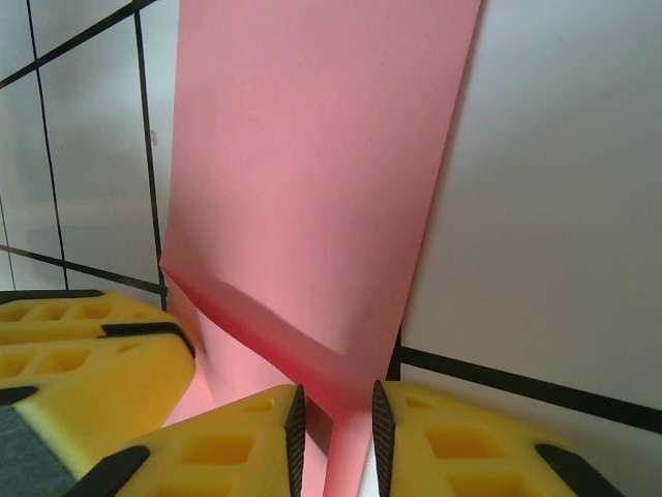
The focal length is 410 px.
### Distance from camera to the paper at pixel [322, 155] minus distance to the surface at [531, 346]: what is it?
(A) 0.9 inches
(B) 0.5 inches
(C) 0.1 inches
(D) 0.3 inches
A

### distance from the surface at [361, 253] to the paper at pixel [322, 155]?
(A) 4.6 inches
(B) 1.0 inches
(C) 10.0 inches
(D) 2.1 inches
B

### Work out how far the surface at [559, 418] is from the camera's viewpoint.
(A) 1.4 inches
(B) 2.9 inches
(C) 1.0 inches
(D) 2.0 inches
B

